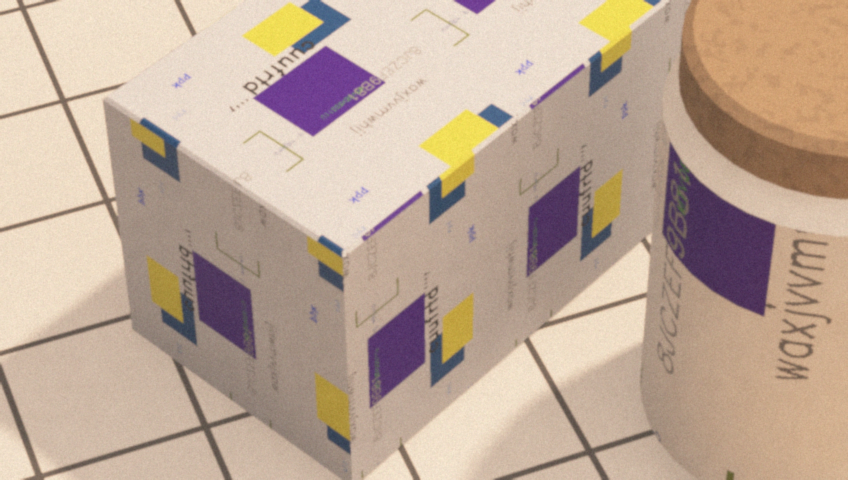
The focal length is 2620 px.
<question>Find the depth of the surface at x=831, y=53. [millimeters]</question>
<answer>496</answer>
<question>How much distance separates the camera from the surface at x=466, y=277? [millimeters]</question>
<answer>555</answer>
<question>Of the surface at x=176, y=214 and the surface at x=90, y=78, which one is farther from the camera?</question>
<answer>surface at x=90, y=78</answer>
